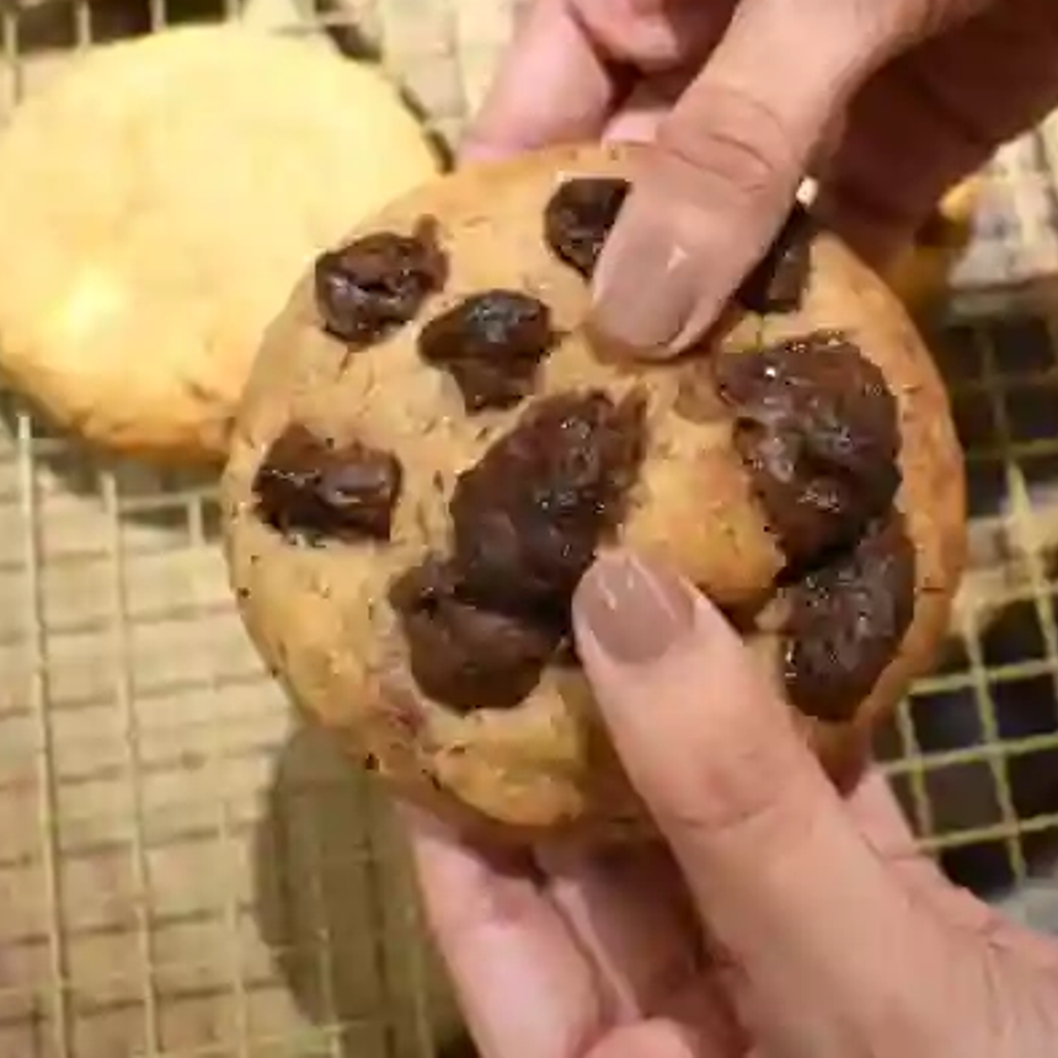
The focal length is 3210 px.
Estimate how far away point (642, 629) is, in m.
0.371
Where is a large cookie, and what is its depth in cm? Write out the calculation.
Location: (573, 460)
Opposite edges: (225, 498), (957, 482)
Apparent size = √((957 - 225)² + (498 - 482)²) = 732 px
Real size ≈ 9.3 cm
Distance = focal length × real size / apparent size = 3210 × 9.3 / 732 = 40.8 cm
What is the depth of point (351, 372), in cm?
41.6
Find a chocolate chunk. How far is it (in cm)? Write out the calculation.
Location: (546, 503)
Opposite edges: (482, 605), (610, 399)
Apparent size = √((610 - 482)² + (605 - 399)²) = 243 px
Real size ≈ 3.0 cm
Distance = focal length × real size / apparent size = 3210 × 3.0 / 243 = 39.6 cm
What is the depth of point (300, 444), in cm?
41.3
